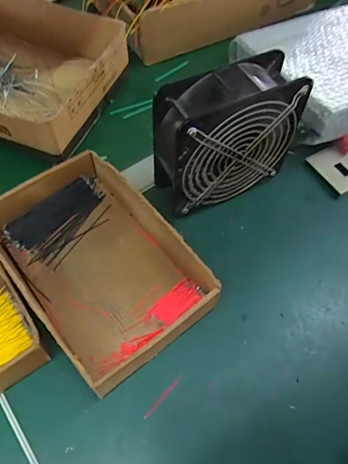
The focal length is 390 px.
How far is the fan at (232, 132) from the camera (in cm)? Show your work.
Edge pixels: (153, 137), (313, 85)
Actual size ≈ 18.1 cm
Size in pixels = √((313 − 153)² + (137 − 85)²) = 168 px
Depth = focal length × actual size ÷ size in pixels = 390 × 18.1 ÷ 168 = 42.0 cm
